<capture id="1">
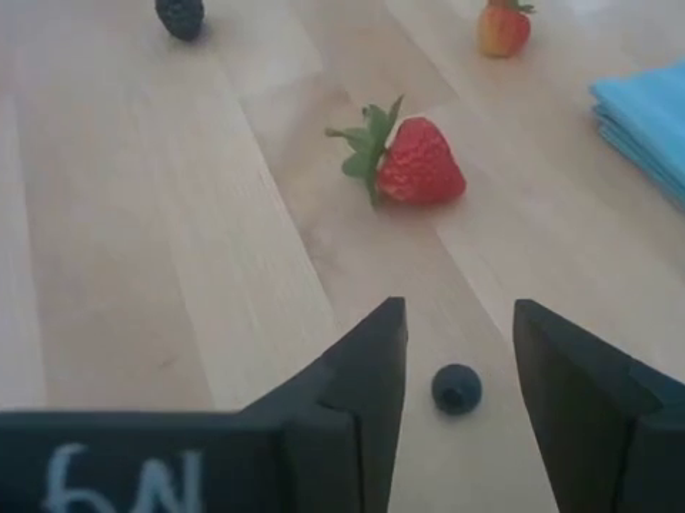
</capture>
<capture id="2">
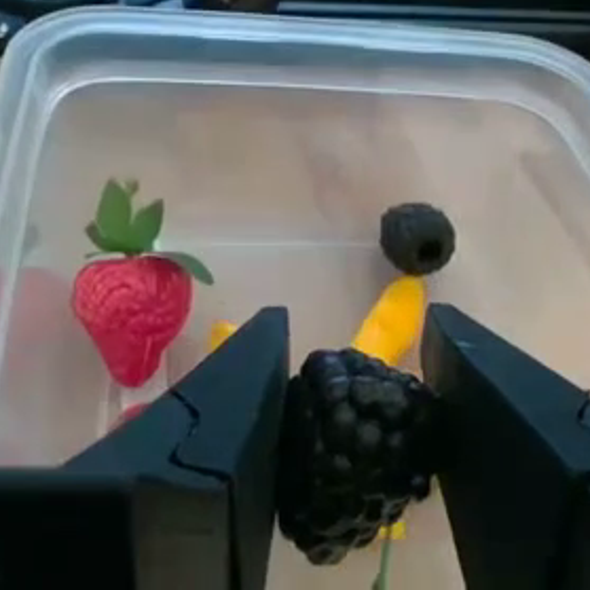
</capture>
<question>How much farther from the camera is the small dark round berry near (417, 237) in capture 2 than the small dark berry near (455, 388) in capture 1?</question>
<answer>0.071 m</answer>
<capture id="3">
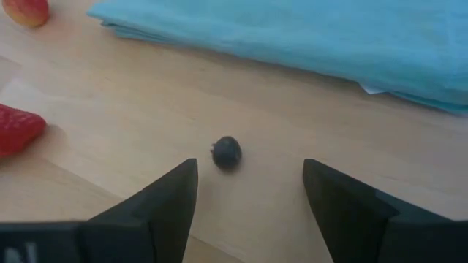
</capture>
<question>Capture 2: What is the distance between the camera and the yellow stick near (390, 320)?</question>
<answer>0.197 m</answer>
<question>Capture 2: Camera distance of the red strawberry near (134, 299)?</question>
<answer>0.169 m</answer>
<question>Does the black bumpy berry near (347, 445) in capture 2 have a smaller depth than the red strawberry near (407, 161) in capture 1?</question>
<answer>yes</answer>
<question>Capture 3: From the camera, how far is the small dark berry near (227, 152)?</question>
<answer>0.116 m</answer>
